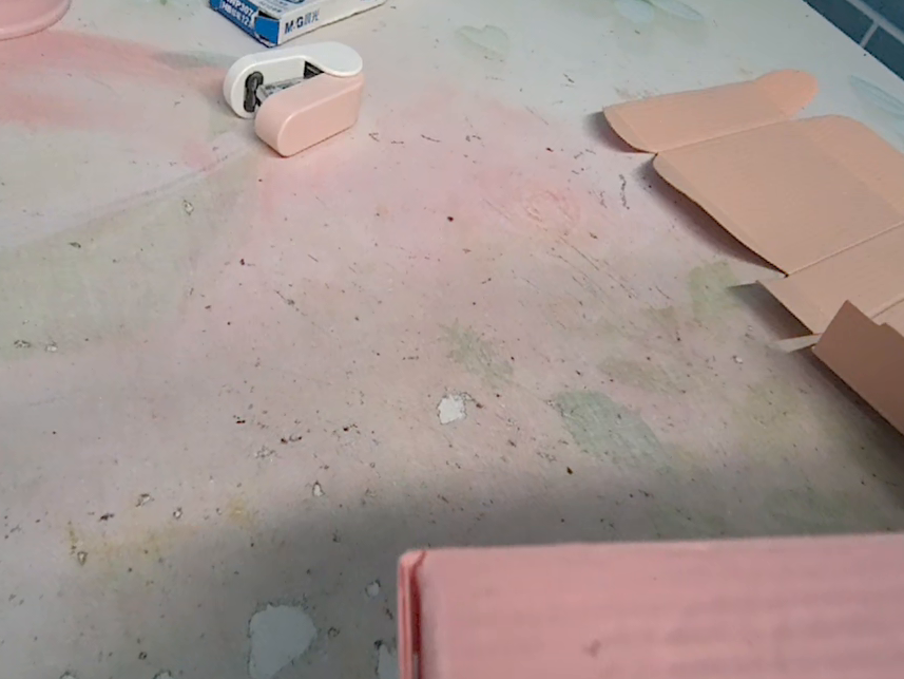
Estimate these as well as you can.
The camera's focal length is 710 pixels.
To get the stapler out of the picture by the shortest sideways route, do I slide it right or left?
left

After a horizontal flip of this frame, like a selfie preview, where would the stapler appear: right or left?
right

